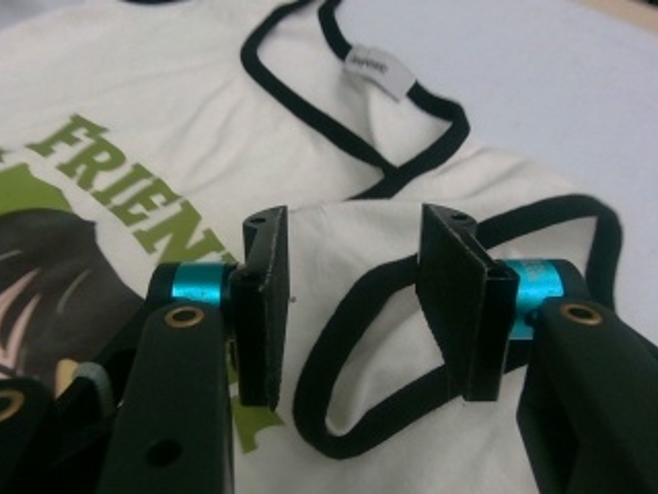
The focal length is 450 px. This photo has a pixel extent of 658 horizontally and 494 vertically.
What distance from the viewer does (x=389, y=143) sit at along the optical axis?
7.92 inches

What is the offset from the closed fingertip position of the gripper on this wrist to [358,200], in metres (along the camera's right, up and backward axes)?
(0.008, 0.025, -0.064)

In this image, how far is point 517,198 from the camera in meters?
0.185

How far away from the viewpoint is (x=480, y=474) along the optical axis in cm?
12.3

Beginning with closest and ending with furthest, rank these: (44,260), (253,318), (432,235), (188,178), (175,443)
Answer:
(175,443) → (253,318) → (432,235) → (44,260) → (188,178)

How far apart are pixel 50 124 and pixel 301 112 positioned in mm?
117

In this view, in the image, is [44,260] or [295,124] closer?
[44,260]

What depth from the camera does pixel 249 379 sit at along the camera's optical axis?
3.20 inches

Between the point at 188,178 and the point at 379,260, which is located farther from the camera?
the point at 188,178

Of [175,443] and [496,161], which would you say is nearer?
[175,443]

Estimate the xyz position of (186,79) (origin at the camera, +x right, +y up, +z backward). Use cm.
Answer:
(-7.3, 8.6, -22.5)

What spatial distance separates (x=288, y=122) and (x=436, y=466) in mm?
152

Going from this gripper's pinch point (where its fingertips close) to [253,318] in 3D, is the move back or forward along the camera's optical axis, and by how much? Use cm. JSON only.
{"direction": "back", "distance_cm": 3.5}

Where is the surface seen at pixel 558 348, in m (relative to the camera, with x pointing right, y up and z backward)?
(0.033, -0.015, -0.067)

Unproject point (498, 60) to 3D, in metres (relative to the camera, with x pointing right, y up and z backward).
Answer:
(0.091, 0.100, -0.243)

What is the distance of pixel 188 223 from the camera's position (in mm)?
167

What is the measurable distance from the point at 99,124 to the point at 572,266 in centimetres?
20.0

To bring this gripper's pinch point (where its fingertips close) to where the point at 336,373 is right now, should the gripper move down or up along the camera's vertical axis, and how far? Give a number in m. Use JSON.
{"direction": "down", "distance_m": 0.031}

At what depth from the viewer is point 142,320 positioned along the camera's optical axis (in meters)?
0.076

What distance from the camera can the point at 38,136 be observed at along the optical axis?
19.6 cm

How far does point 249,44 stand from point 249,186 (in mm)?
104

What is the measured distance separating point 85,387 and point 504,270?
0.231 feet

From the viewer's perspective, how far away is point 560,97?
226mm

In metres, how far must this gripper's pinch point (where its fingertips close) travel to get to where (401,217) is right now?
0.064

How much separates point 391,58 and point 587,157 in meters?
0.107

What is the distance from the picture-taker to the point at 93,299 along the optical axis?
0.482ft

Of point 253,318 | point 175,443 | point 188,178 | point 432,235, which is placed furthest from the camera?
point 188,178
